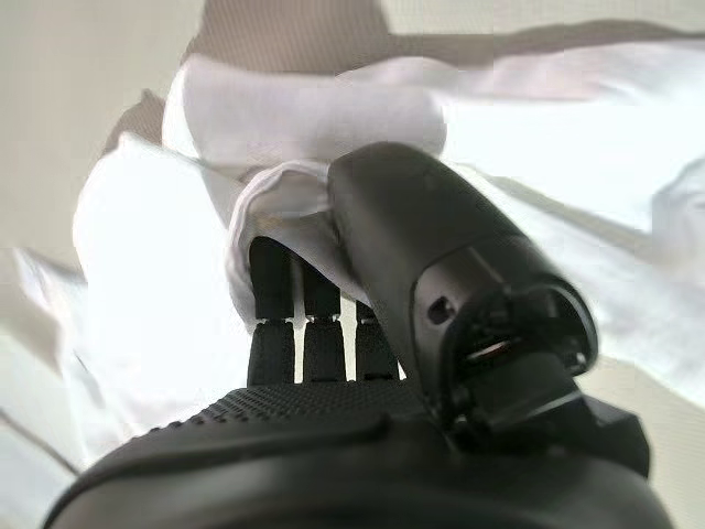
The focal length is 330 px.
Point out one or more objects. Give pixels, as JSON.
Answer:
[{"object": "white garment", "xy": [154, 285]}]

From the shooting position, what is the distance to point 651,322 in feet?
0.438

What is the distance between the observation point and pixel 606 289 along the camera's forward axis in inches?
5.23
